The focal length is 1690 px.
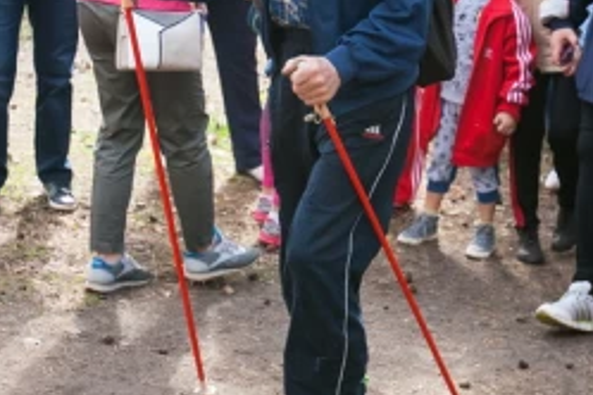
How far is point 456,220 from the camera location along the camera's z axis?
833 cm

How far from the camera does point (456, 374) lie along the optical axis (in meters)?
6.30

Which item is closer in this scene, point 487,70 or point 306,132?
point 306,132

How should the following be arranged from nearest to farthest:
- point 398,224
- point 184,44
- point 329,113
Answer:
1. point 329,113
2. point 184,44
3. point 398,224

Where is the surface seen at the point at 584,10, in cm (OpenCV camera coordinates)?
(115, -75, 669)

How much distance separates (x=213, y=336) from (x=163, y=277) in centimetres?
76

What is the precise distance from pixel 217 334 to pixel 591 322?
1.49m

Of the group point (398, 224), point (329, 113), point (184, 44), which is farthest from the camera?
point (398, 224)

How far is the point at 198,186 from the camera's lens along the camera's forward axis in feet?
23.2

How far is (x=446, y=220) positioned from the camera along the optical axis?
8.33 m

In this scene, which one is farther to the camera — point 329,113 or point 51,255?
point 51,255

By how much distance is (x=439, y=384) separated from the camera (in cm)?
615

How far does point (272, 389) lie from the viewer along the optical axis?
6.10 meters

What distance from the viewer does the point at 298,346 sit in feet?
17.2

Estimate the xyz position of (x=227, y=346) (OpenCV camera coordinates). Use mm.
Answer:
(-265, 571, 6535)

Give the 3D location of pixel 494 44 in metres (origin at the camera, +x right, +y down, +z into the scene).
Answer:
(0.88, -0.68, 7.47)

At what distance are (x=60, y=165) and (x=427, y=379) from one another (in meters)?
2.68

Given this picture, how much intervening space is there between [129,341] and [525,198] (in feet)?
7.06

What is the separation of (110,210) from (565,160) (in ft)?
6.74

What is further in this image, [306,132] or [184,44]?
[184,44]

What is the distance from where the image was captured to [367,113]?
5044 mm

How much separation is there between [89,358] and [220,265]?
106 centimetres

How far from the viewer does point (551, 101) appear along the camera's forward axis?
736cm
